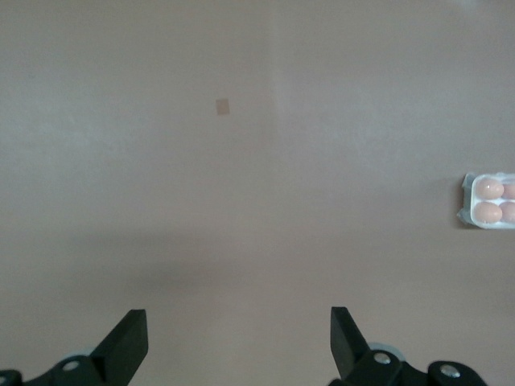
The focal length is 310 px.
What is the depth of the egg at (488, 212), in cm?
57.6
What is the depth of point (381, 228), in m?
0.623
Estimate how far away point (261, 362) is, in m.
0.644
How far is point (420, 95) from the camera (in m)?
0.601
